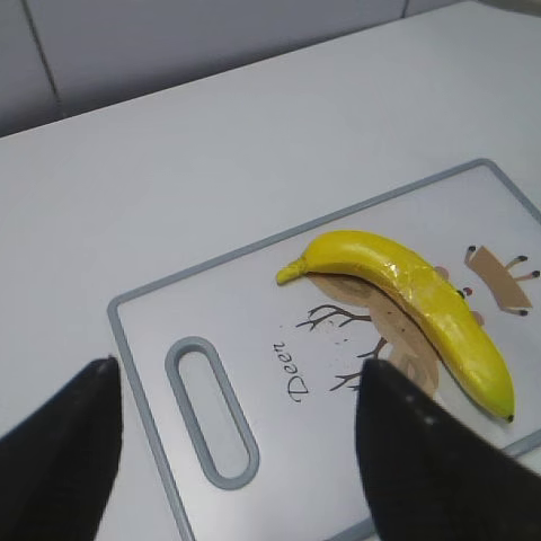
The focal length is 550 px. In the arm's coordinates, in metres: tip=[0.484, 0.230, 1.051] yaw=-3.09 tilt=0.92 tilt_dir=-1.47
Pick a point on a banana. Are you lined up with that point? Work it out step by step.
Banana: pixel (362, 254)
Going straight down, the gripper lands at: (256, 539)
Offset right in the picture ≈ 0.085 m
Offset up in the picture ≈ 0.190 m
Picture right, in the arm's axes = (cos(yaw), sin(yaw)) = (cos(-3.09), sin(-3.09)) = (-0.999, -0.052)
Picture up, in the arm's axes = (-sin(yaw), cos(yaw)) = (0.052, -0.999)
Move = offset right × picture right + offset up × picture up = 0.085 × (-0.999, -0.052) + 0.190 × (0.052, -0.999) = (-0.075, -0.194) m
Target = tip + move = (0.484, 0.230) + (-0.075, -0.194) = (0.409, 0.036) m
Distance to move = √((-0.075)² + (-0.194)²) = 0.208 m
Lined up (within 0.02 m)? 0.208 ≥ 0.02, so no
